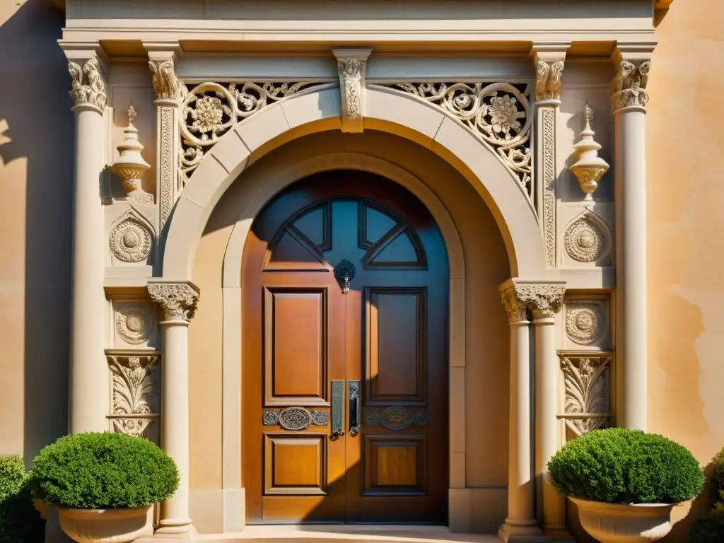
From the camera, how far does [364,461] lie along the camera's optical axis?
838cm

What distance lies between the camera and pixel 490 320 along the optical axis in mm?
8258

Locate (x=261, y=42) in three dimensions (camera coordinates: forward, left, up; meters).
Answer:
(7.62, 0.79, 1.80)

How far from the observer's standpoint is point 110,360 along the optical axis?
25.3ft

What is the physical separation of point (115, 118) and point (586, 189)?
3826 mm

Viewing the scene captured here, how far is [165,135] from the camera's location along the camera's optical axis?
7711mm

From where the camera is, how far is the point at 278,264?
8453mm

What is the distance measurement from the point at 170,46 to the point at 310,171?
62.8 inches

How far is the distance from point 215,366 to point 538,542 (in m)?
2.97

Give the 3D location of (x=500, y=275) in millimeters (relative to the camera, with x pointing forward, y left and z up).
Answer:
(8305, -1191, -33)

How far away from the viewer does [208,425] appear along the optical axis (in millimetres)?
8094

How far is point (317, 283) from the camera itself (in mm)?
8430

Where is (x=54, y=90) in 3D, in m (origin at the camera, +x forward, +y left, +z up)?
(7.98, 2.54, 1.49)

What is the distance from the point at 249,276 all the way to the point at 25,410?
6.99 ft

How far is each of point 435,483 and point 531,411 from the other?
4.03 feet

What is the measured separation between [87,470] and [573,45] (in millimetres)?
4871

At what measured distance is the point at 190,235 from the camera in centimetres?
765

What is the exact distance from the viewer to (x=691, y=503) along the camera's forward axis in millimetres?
7727
